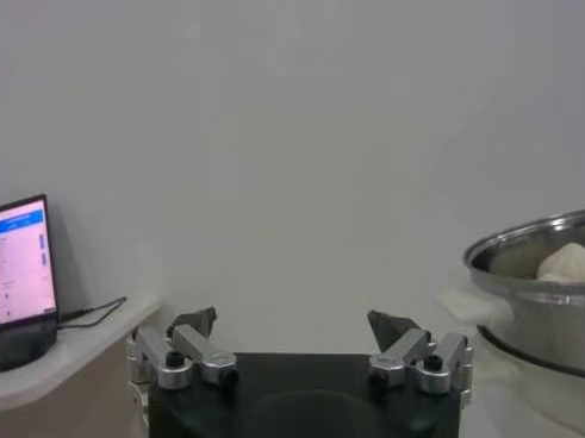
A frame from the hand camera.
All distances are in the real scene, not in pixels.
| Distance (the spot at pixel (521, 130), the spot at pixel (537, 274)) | 289 millimetres |
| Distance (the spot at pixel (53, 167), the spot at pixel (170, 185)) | 258 millimetres |
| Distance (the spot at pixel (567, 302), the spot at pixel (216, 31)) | 670 millimetres |
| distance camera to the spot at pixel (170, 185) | 745 millimetres |
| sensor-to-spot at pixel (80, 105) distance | 754 millimetres |
